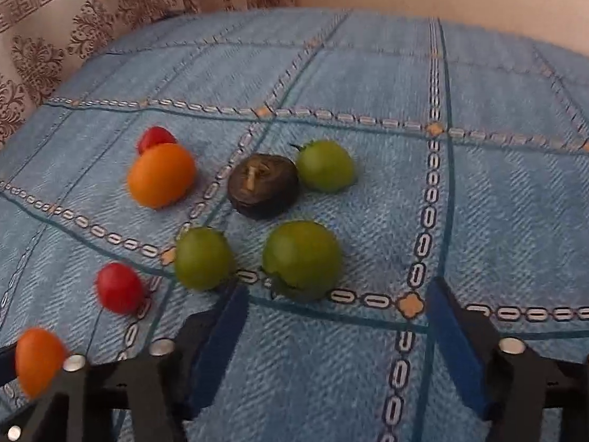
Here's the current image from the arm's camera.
Bucketing x into two bins where bin 0 is the left half, which does the smaller green fruit seen at (204, 263) fall in, column 1 or column 0?
(A) column 1
(B) column 0
=> B
With pixel rows counted downward from the top edge, which has the smaller row number, the dark brown fruit seen at (263, 186) or the large green fruit seen at (301, 255)?
(A) the large green fruit
(B) the dark brown fruit
=> B
Counting pixel rows from the top of the image, which of the dark brown fruit seen at (263, 186) or the smaller green fruit seen at (204, 263) has the lower row index?
(A) the dark brown fruit
(B) the smaller green fruit
=> A
After a left-right flip of the image, is the smaller green fruit seen at (204, 263) to the left or right of the large green fruit seen at (301, 255)?
(A) left
(B) right
=> B
